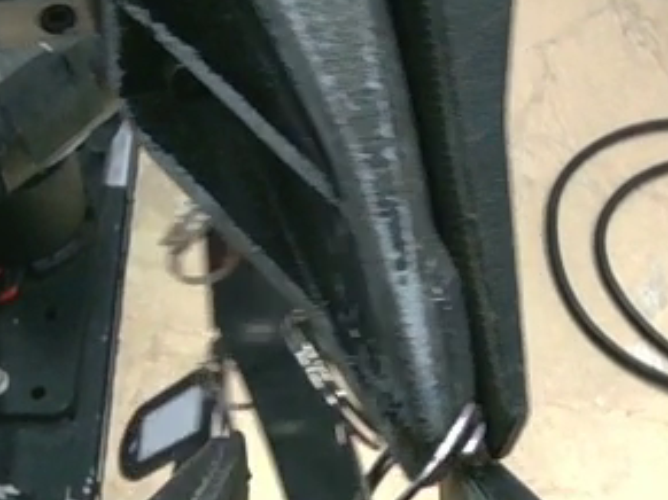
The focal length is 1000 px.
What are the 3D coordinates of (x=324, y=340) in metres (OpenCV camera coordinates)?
(-0.001, 0.013, 0.140)

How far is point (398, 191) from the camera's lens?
115 mm

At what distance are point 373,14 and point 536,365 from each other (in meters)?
0.371

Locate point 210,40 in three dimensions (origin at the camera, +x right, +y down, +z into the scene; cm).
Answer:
(-1.8, -3.0, 14.4)

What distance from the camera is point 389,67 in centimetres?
11.4

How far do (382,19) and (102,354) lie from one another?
36.2cm

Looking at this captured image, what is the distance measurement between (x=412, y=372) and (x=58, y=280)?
1.223 ft

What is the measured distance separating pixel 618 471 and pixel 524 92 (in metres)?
0.230

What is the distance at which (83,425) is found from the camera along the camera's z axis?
0.431 meters

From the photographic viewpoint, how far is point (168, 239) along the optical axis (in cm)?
49.1

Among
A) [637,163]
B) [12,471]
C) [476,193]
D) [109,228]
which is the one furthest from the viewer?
[637,163]

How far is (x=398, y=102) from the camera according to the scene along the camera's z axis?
4.52 inches

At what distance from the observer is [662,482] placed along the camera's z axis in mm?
432

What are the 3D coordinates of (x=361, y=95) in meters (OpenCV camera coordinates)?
(0.003, -0.017, 0.112)

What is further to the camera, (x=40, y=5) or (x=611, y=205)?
(x=611, y=205)

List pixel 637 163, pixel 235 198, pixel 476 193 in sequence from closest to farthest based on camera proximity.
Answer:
pixel 476 193
pixel 235 198
pixel 637 163

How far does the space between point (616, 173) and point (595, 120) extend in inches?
1.57

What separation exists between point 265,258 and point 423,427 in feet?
0.125

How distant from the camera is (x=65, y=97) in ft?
1.230

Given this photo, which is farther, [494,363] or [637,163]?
[637,163]

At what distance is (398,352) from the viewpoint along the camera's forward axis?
4.62 inches

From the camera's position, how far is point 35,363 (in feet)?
1.441
